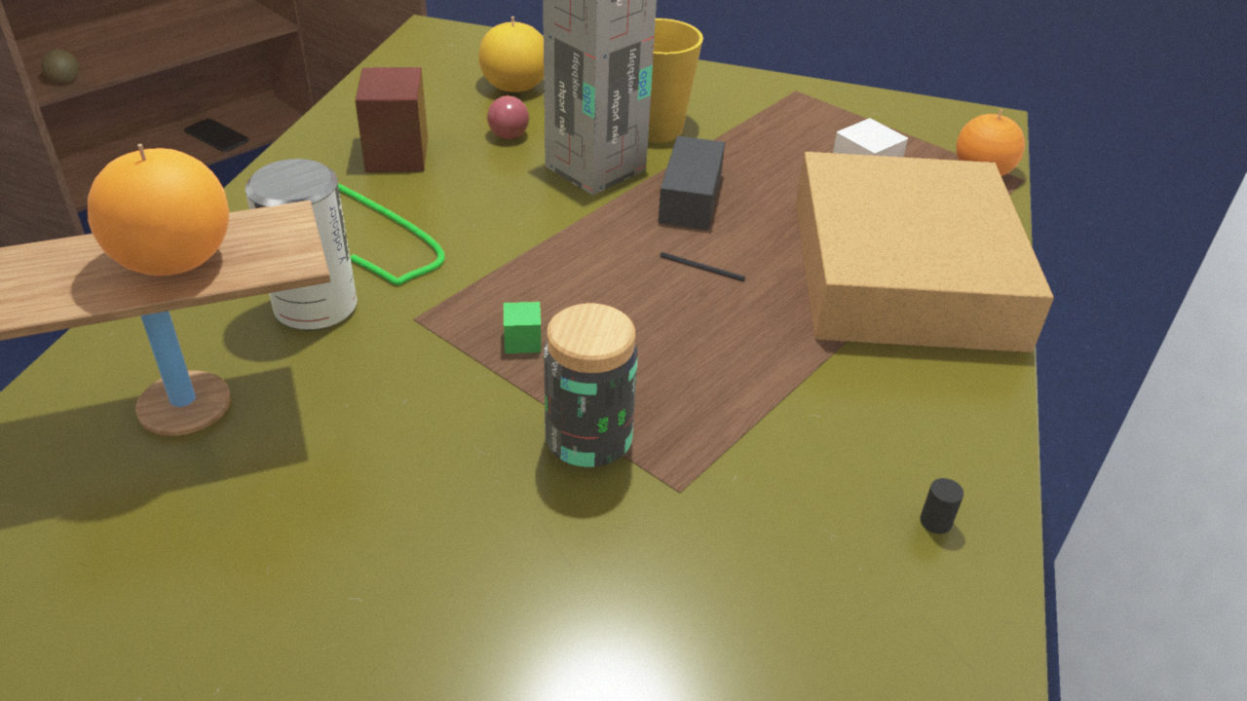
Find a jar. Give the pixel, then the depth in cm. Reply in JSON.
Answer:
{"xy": [589, 385], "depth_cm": 66.8}

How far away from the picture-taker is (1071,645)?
56.01 inches

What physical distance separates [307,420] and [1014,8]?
3.095 metres

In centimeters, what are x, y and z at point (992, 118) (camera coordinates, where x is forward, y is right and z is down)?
(101.7, 36.0, -22.7)

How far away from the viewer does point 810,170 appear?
93.2 cm

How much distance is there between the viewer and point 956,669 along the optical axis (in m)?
0.616

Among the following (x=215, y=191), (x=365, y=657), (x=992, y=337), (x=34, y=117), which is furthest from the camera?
(x=34, y=117)

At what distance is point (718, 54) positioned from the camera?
9.564ft

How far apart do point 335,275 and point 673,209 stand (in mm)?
312

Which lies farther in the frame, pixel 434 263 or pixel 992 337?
pixel 434 263

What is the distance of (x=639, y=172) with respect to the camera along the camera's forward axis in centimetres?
102.7

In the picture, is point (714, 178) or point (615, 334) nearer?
point (615, 334)

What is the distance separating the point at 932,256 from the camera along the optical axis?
2.748 feet

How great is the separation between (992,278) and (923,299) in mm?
59

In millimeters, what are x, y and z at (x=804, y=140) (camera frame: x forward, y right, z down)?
(1089, 189, -220)

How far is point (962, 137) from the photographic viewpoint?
102.7 centimetres

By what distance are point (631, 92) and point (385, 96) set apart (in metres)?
0.229

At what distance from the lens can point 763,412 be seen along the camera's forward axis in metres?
0.775

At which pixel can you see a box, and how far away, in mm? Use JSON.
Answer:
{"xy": [917, 254], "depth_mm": 839}
